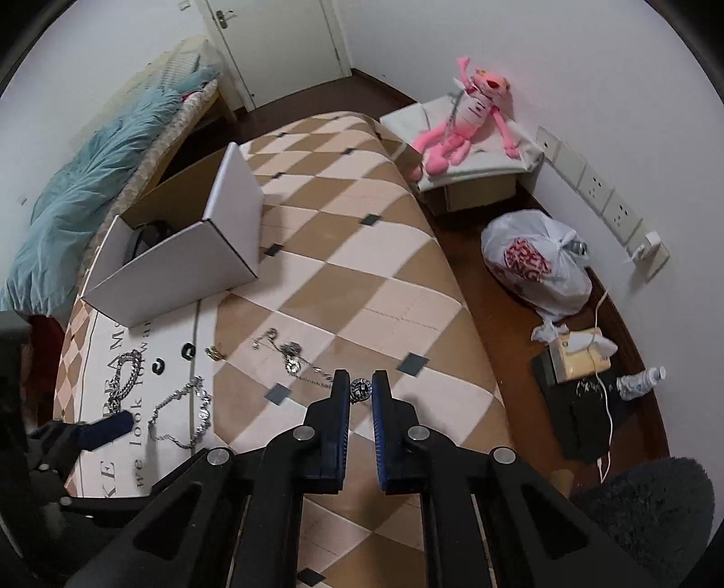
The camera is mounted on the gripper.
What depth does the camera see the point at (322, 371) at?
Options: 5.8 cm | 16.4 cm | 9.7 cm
16.4 cm
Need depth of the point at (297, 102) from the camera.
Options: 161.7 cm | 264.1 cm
161.7 cm
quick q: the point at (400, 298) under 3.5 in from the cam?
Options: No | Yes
No
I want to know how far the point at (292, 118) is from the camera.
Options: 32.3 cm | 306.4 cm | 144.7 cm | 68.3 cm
144.7 cm
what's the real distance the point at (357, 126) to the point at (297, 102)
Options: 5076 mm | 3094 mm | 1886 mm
1886 mm
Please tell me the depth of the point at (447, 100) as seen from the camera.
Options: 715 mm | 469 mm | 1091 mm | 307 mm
715 mm
